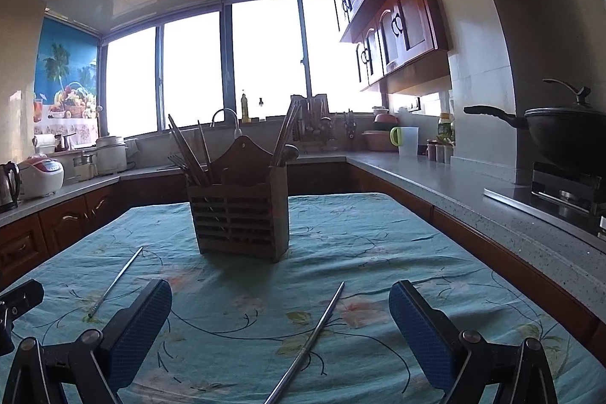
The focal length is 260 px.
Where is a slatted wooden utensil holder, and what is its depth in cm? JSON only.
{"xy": [241, 214], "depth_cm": 37.8}
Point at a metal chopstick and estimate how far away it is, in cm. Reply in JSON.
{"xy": [307, 347], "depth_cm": 20.3}
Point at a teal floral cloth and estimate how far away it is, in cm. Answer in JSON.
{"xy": [243, 317], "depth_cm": 25.5}
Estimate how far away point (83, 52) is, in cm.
161.5
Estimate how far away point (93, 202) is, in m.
1.219
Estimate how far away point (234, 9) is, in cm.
185.0
